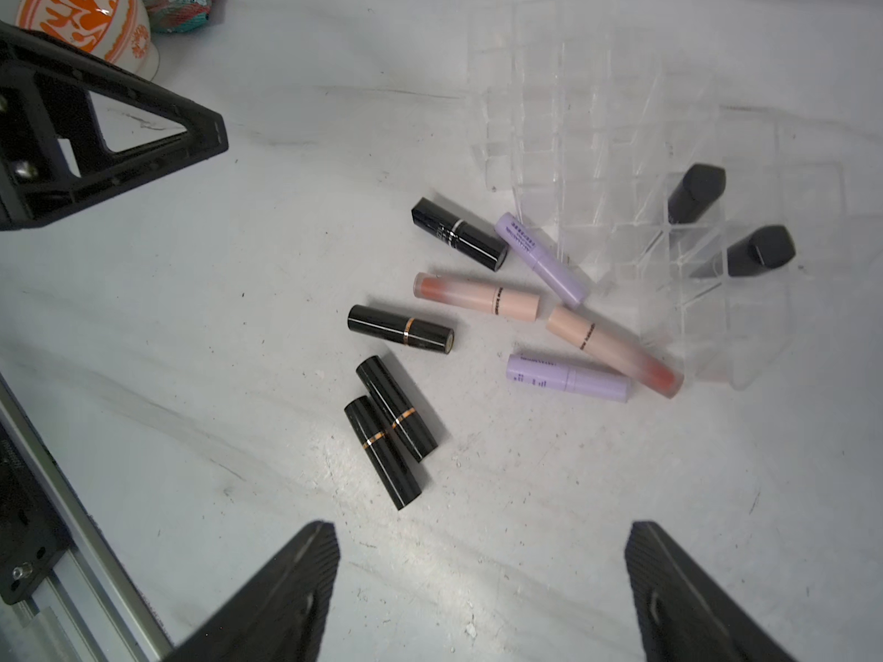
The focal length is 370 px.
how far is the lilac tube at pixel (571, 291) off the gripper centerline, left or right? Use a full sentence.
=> For the fingers to line up with the lilac tube at pixel (571, 291), the hand should shift 61 mm to the right.
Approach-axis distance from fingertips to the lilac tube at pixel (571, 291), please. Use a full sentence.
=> Projected onto the approach axis, the distance from the fingertips to the lilac tube at pixel (571, 291) comes to 179 mm.
